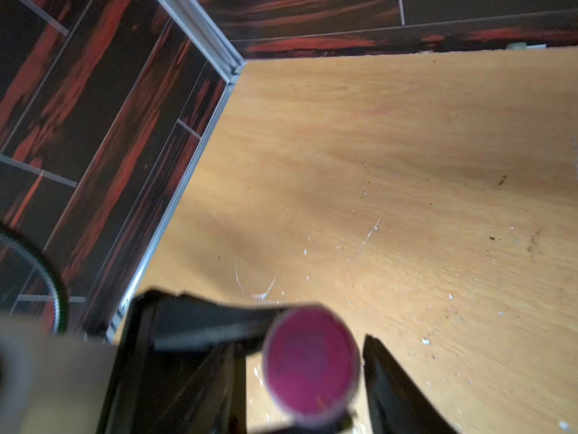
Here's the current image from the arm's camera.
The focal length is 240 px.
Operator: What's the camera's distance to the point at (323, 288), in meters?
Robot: Maybe 0.350 m.
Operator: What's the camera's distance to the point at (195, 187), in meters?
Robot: Maybe 0.554 m.
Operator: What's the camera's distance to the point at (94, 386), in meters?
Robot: Maybe 0.102 m.
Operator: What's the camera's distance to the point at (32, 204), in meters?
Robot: Maybe 0.468 m.
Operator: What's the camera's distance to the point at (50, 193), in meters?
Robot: Maybe 0.484 m.
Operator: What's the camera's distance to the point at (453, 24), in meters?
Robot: Maybe 0.341 m.
